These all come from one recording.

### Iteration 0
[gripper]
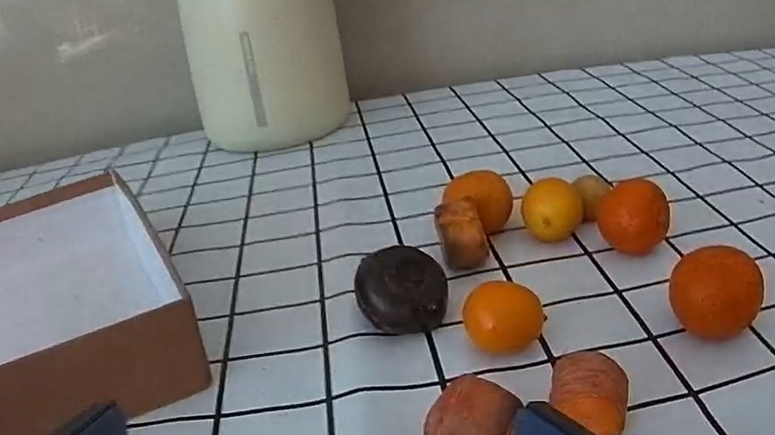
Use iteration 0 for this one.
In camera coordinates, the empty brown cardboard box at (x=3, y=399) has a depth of 252 mm.

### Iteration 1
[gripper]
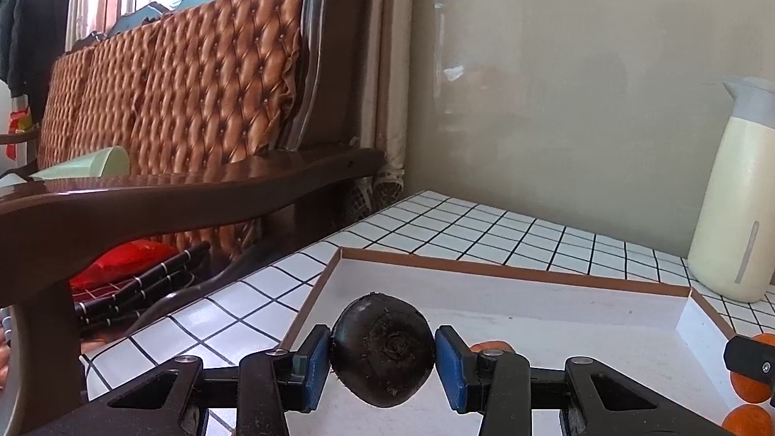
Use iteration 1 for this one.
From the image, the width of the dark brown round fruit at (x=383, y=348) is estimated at 39 mm.
